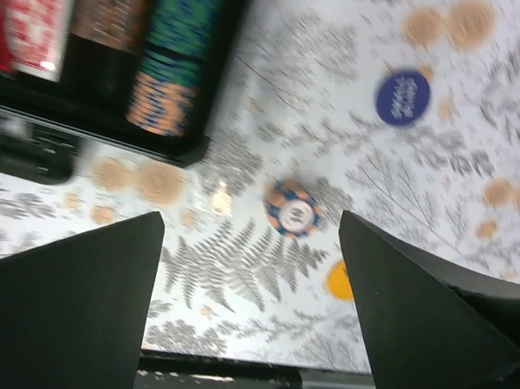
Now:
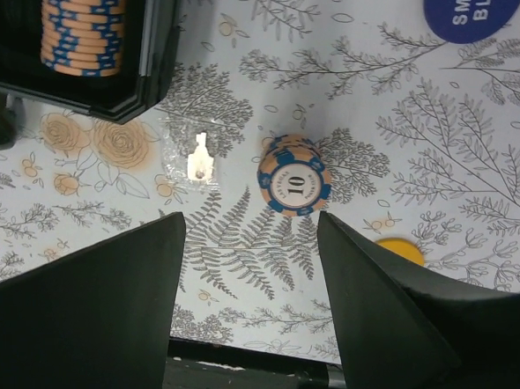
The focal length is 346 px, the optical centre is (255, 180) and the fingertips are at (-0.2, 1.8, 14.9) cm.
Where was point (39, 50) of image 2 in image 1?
[124, 113]
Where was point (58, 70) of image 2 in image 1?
[143, 128]
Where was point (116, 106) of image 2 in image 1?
[181, 156]
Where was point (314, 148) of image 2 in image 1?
[305, 190]
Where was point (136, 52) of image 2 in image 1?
[202, 122]
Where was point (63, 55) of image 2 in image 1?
[150, 119]
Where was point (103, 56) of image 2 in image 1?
[181, 123]
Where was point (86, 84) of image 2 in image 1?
[162, 140]
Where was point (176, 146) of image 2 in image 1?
[202, 186]
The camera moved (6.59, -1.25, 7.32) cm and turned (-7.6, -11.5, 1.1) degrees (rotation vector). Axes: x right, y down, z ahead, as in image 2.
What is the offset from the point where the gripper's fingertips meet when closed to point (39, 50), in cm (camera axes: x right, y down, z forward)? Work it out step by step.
Match in image 1: (124, 113)
Lens distortion: small
Corrected for the turn = (124, 113) rotated by (7.6, 11.5, -1.1) degrees = (194, 71)
Shift in x = 194 - 39 = 155 px
Pixels from centre = 194 - 255 = -61 px
Depth = (focal length * move right - pixels from centre * move ahead) / shift = (346 * 6.59 - (-61) * 7.32) / 155 = (2280.14 - (-446.52)) / 155 = 2726.66 / 155 = 17.6 cm
Right of the camera = (x - centre x) * depth / focal length = (39 - 255) * 17.6 / 346 = -11.0 cm
Down from the camera = (y - centre y) * depth / focal length = (50 - 180) * 17.6 / 346 = -6.6 cm
From the fingertips = (right, down, depth) - fingertips = (-11.0, -6.6, 17.6) - (-0.2, 1.8, 14.9) = (-10.8, -8.4, 2.7) cm
Between the fingers? no
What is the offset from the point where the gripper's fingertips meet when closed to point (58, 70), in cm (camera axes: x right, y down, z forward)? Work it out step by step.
Match in image 1: (143, 128)
Lens distortion: small
Corrected for the turn = (143, 128) rotated by (7.6, 11.5, -1.1) degrees = (213, 85)
Shift in x = 213 - 58 = 155 px
Pixels from centre = 213 - 255 = -42 px
Depth = (focal length * move right - pixels from centre * move ahead) / shift = (346 * 6.59 - (-42) * 7.32) / 155 = (2280.14 - (-307.44)) / 155 = 2587.58 / 155 = 16.7 cm
Right of the camera = (x - centre x) * depth / focal length = (58 - 255) * 16.7 / 346 = -9.5 cm
Down from the camera = (y - centre y) * depth / focal length = (70 - 180) * 16.7 / 346 = -5.3 cm
From the fingertips = (right, down, depth) - fingertips = (-9.5, -5.3, 16.7) - (-0.2, 1.8, 14.9) = (-9.3, -7.1, 1.8) cm
Between the fingers? no
